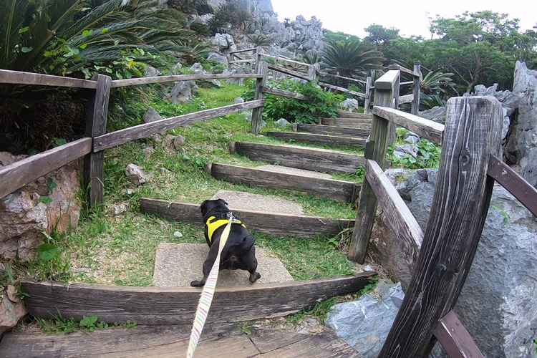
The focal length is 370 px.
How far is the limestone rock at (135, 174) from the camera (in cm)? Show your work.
Endpoints: (126, 165), (145, 183)
True size: about 20.7 cm
Size in the image = sqrt((145 - 126)^2 + (183 - 165)^2) = 26 px
Depth = focal length * true size / size in the image = 370 * 20.7 / 26 = 294.6 cm
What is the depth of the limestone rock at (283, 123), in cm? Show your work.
Endpoints: (275, 121), (290, 125)
True size: about 25.0 cm
Size in the image = sqrt((290 - 275)^2 + (125 - 121)^2) = 16 px
Depth = focal length * true size / size in the image = 370 * 25.0 / 16 = 578.1 cm
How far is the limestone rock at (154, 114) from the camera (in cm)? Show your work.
Endpoints: (142, 118), (162, 118)
True size: about 19.0 cm
Size in the image = 162 - 142 = 20 px
Depth = focal length * true size / size in the image = 370 * 19.0 / 20 = 351.5 cm
